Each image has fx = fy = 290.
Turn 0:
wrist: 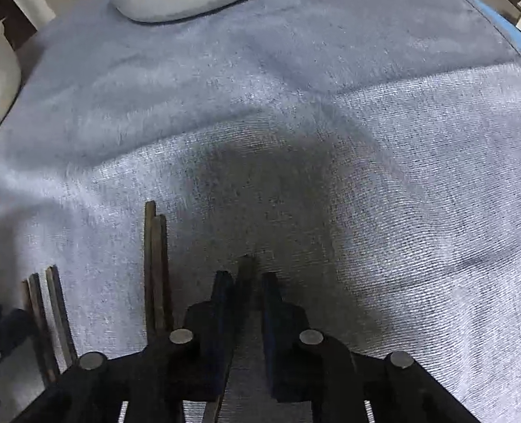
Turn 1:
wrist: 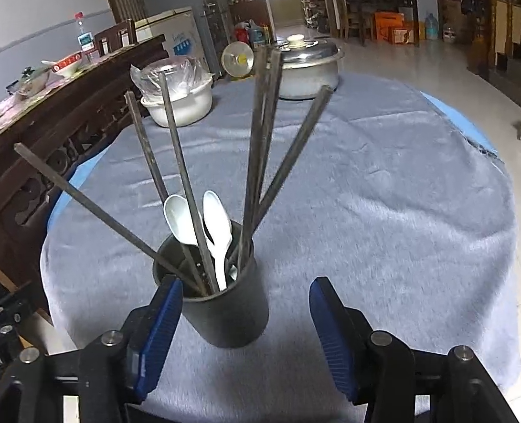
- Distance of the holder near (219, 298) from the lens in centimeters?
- Estimated at 19 cm.
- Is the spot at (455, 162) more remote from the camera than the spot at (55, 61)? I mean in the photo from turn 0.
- No.
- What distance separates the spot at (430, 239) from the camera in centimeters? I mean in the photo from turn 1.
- I'd say 30 cm.
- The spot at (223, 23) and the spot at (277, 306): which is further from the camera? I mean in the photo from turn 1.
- The spot at (223, 23), by depth.
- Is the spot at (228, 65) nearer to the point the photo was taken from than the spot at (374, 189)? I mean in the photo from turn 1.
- No.
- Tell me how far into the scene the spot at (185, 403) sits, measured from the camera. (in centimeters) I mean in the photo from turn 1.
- Its depth is about 22 cm.
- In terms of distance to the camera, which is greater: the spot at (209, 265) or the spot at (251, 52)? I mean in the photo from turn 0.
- It would be the spot at (251, 52).
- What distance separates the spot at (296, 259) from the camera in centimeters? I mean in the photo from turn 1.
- 32 cm or so.
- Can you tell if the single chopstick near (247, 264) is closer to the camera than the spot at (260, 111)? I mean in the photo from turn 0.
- Yes.
